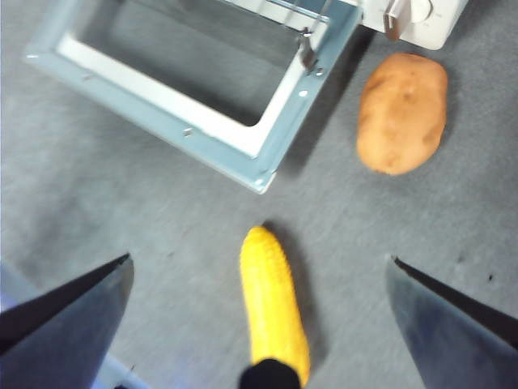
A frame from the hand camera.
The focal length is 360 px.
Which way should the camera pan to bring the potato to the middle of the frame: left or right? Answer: Right
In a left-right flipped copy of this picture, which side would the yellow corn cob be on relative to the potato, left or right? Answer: Right
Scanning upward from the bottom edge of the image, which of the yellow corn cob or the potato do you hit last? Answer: The potato
